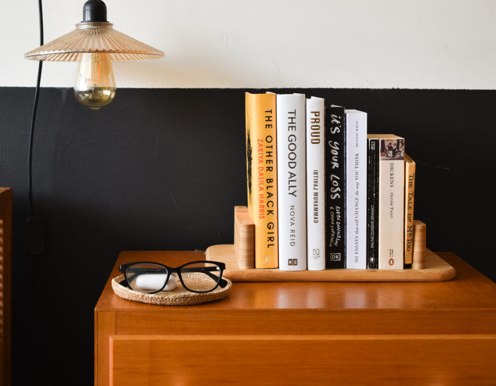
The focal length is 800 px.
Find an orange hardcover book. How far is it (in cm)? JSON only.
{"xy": [263, 176], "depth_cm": 110.7}
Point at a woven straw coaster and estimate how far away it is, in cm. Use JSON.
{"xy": [171, 295], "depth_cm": 102.2}
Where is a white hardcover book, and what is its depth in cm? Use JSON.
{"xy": [290, 181], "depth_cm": 110.3}
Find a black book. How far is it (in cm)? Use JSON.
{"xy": [334, 188], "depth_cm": 111.8}
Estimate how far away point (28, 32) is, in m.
1.24
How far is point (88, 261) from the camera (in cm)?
129.3
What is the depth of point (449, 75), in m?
1.27
